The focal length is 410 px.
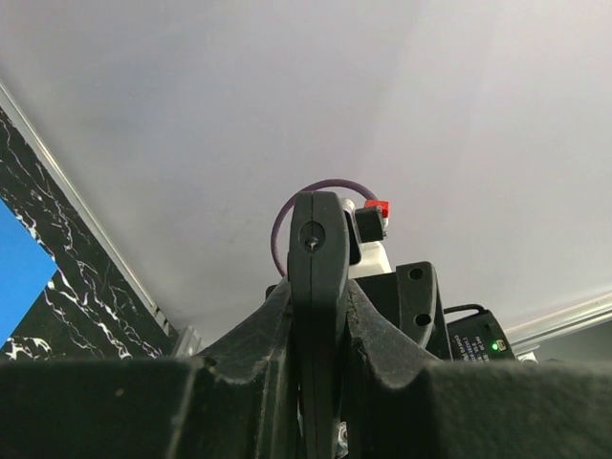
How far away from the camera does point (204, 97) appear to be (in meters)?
0.68

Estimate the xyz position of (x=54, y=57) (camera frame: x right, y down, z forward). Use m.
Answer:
(-0.394, -0.269, 0.664)

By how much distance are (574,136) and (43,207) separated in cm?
85.7

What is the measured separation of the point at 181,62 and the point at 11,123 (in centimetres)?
26.2

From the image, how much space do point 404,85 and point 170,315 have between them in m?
0.63

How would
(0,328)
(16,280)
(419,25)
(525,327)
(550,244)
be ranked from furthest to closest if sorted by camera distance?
(525,327), (550,244), (419,25), (16,280), (0,328)

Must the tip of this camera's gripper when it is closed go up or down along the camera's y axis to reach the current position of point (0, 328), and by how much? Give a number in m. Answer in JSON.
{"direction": "down", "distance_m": 0.093}

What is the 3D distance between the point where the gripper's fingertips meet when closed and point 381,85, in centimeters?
57.7

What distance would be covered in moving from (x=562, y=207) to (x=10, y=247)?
879 mm

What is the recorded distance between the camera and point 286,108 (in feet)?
2.23

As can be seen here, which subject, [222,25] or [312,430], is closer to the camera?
[312,430]

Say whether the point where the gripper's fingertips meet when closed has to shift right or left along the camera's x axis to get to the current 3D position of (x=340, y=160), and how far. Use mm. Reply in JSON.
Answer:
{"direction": "right", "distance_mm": 55}

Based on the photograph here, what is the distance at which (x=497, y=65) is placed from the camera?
0.64 m

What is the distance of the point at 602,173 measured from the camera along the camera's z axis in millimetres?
715

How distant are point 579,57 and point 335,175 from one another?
432mm

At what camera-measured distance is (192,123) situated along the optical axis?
2.288ft

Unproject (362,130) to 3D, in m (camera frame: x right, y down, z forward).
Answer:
(0.096, -0.165, 0.689)

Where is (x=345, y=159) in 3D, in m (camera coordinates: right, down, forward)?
(0.069, -0.121, 0.711)

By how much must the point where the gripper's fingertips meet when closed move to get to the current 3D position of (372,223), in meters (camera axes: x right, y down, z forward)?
(0.039, -0.023, 0.124)

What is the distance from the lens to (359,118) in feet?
2.23

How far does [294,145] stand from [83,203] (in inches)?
14.86

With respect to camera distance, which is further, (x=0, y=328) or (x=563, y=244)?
(x=563, y=244)

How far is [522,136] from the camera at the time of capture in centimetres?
68.5

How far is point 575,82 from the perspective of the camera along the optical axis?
645mm

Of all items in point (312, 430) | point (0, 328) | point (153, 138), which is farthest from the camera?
point (153, 138)

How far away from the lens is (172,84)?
673mm

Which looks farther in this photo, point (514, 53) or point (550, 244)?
point (550, 244)
